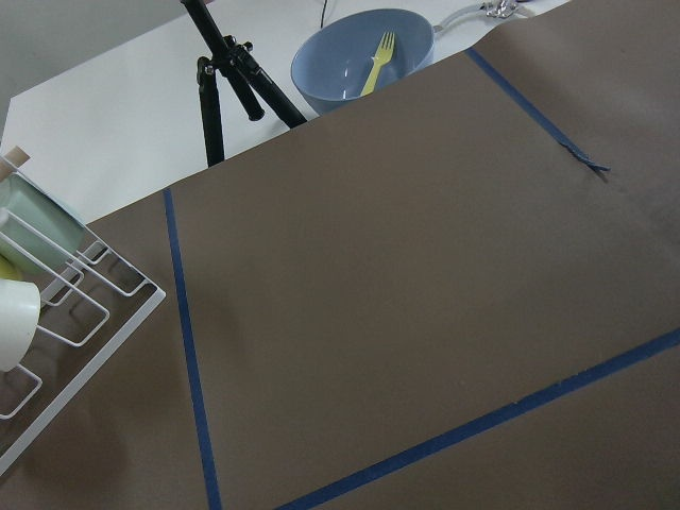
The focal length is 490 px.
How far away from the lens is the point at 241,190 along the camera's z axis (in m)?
0.555

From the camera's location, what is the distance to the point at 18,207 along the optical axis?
0.405m

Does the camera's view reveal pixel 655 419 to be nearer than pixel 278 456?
Yes

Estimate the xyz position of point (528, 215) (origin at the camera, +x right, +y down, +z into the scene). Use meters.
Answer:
(0.165, -0.037, 0.433)

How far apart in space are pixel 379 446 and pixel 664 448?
0.184m

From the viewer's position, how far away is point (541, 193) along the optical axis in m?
0.442

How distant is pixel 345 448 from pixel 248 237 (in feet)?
0.787

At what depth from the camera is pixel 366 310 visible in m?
0.426

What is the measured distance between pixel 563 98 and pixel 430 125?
13.3cm

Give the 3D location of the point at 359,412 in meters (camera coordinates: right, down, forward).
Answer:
(0.015, 0.119, 0.378)

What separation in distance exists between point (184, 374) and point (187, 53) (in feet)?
2.496

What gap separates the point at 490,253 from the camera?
1.388 feet

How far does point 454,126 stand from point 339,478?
0.358 metres

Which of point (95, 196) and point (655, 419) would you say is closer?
point (655, 419)

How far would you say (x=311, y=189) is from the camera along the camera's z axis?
1.720ft

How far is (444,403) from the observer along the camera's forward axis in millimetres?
365

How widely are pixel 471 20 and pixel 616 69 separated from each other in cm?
33.7

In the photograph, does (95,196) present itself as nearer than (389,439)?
No

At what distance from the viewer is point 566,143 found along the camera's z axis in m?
0.464

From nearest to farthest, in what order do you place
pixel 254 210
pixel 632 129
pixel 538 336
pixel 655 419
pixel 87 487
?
pixel 655 419 < pixel 538 336 < pixel 87 487 < pixel 632 129 < pixel 254 210

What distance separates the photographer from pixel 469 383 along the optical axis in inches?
14.49

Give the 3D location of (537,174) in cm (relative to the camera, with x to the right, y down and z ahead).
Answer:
(18.1, -7.6, 45.4)

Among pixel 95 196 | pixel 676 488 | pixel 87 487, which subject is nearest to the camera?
pixel 676 488
